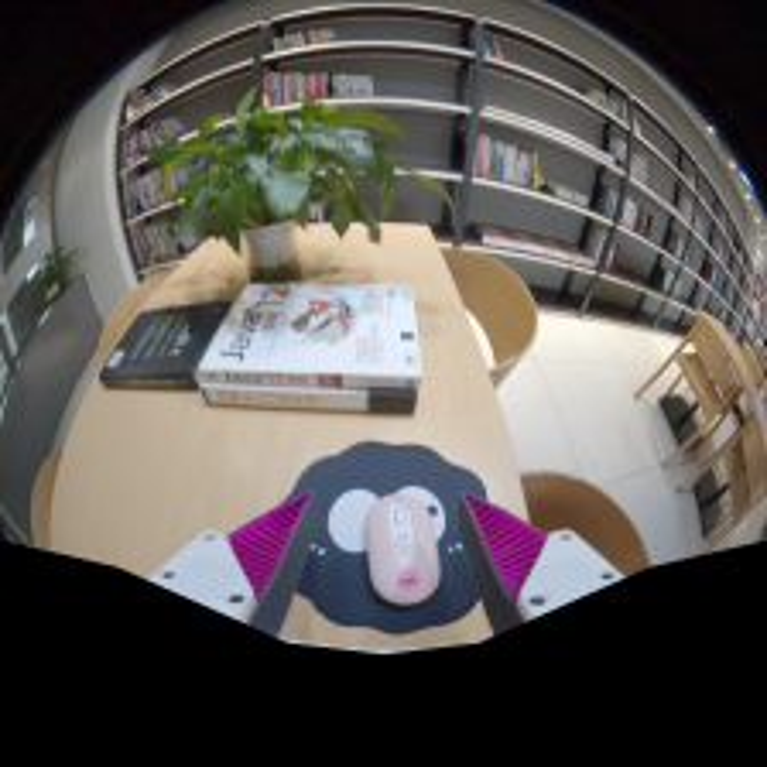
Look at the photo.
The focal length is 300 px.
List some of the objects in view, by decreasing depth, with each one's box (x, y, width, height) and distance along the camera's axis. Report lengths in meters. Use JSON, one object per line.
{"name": "wooden chair", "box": [442, 250, 96, 137], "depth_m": 0.664}
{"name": "black book", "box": [99, 301, 130, 89], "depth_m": 0.367}
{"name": "white book", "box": [195, 284, 226, 103], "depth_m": 0.354}
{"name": "wooden chair", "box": [520, 473, 131, 102], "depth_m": 0.335}
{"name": "white book", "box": [202, 384, 216, 30], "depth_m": 0.328}
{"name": "black mouse pad", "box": [288, 442, 198, 191], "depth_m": 0.282}
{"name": "wooden table", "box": [51, 226, 476, 421], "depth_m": 0.260}
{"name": "pink computer mouse", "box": [366, 493, 76, 113], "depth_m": 0.198}

